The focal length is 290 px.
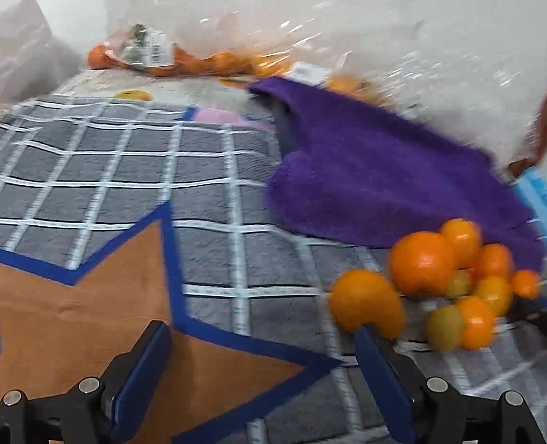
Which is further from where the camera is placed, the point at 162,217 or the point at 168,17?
the point at 168,17

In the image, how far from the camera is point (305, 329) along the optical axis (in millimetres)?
131

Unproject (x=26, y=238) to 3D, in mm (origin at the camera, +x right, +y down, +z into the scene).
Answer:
(-133, 5, 117)

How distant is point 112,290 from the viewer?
0.116 metres

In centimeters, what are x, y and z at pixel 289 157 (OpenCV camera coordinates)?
(1.0, -3.9, 17.2)

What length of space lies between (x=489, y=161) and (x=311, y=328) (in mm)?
452

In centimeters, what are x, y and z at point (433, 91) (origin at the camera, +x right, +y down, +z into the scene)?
(24.5, -20.7, 37.2)

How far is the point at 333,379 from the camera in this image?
113mm

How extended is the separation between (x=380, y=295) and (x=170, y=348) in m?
0.095

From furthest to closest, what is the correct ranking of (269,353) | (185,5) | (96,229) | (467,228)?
(185,5), (467,228), (96,229), (269,353)

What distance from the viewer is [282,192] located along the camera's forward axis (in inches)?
6.59

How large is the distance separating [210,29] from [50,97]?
208 mm

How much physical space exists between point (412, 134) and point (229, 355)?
35.9 cm

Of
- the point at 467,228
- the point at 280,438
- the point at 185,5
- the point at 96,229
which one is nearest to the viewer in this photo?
the point at 280,438

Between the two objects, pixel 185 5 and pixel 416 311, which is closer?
pixel 416 311

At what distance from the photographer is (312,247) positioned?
0.573 ft

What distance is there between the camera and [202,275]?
0.136m

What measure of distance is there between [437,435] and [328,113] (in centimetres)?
32.1

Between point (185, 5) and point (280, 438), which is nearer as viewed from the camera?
point (280, 438)

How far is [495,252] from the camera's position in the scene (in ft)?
0.608

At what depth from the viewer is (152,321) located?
0.102m

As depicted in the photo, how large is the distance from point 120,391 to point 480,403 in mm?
103

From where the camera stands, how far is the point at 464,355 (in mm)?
141
